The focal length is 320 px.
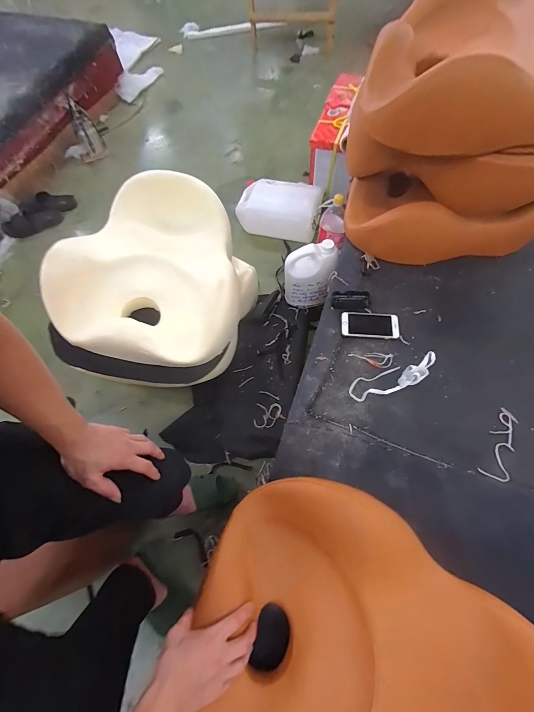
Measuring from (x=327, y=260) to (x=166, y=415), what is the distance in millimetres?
789

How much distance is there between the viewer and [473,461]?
29.11 inches

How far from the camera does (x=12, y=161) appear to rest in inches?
66.40

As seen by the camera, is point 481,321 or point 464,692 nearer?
point 464,692

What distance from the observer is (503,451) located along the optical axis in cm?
73.6

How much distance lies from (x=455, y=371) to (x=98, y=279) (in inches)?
42.74

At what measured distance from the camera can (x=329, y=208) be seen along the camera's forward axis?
1155 millimetres

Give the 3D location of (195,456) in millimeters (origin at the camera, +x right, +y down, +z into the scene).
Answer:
(-243, 343, 1064)

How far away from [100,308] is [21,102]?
61.66 inches

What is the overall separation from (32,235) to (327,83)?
1953mm

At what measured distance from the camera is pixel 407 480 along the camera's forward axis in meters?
0.729

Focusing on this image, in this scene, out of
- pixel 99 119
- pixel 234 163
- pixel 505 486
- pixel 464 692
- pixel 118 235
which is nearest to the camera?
pixel 464 692

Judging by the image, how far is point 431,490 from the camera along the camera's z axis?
0.718 meters

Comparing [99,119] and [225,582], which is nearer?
[225,582]

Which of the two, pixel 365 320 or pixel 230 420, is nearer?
pixel 365 320

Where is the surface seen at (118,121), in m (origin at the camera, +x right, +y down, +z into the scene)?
(-0.982, -1.550, 2.147)

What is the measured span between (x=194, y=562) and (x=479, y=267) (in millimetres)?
1228

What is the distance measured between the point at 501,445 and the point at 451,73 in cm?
78.3

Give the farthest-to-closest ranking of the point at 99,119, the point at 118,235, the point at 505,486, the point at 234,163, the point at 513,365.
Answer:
the point at 99,119
the point at 234,163
the point at 118,235
the point at 513,365
the point at 505,486

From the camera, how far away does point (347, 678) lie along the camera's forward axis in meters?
0.486

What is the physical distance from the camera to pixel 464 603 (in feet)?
1.672

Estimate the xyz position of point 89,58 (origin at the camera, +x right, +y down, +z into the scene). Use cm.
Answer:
(-106.2, -177.5, 194.5)

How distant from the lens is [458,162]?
0.752 metres
